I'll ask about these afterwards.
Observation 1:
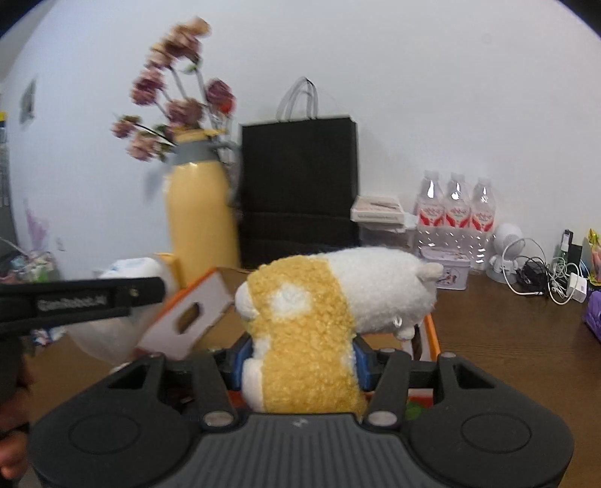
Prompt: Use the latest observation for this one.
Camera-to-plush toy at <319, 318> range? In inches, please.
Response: About 4.6 inches

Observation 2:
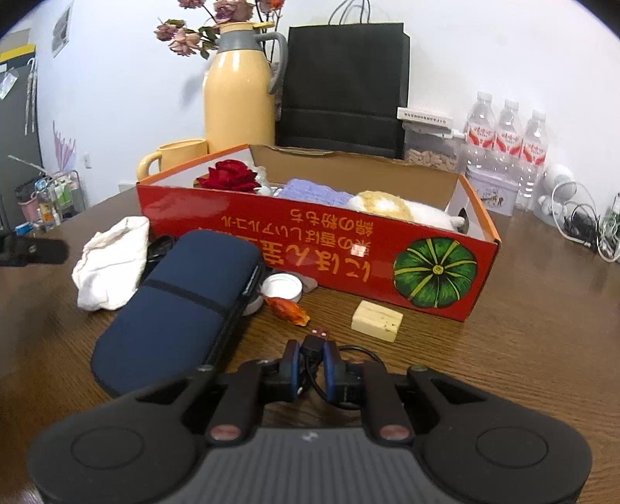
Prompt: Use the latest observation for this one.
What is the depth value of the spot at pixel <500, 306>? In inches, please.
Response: About 8.7 inches

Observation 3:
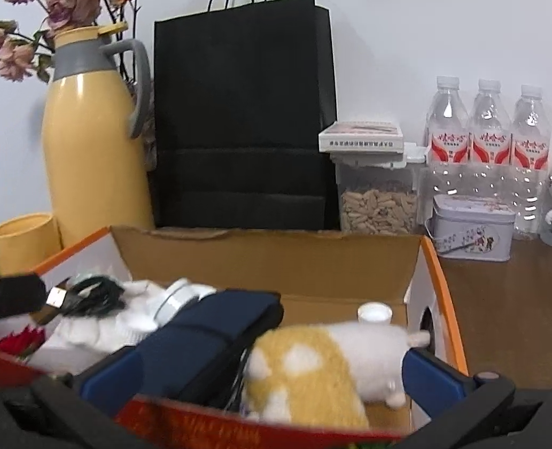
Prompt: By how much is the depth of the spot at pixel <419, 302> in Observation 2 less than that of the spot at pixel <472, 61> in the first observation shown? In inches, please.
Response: 8.2 inches

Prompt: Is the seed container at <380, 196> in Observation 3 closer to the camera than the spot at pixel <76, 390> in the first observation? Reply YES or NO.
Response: NO

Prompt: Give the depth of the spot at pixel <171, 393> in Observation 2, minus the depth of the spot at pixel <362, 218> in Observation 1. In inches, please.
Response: -16.6 inches

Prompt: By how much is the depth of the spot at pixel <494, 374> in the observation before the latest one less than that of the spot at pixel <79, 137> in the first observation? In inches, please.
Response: 27.1 inches

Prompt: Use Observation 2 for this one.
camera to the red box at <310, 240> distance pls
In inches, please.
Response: About 8.3 inches

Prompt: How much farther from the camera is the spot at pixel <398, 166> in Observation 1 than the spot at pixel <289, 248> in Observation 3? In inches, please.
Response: 8.4 inches

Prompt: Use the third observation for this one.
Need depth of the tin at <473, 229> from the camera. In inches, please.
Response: About 17.5 inches

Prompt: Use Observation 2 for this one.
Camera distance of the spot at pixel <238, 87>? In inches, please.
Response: About 16.4 inches

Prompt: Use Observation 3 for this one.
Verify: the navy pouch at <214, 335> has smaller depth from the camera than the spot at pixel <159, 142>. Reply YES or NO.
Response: YES

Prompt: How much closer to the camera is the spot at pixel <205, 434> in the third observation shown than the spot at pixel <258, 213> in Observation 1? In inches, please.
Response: 17.9 inches

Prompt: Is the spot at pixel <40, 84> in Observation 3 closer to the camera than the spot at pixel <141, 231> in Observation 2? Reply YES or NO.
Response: NO

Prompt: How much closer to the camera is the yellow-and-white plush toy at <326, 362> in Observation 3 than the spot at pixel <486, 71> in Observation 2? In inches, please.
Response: 7.8 inches

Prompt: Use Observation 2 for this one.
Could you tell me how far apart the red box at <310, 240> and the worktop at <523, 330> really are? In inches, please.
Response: About 7.7 inches

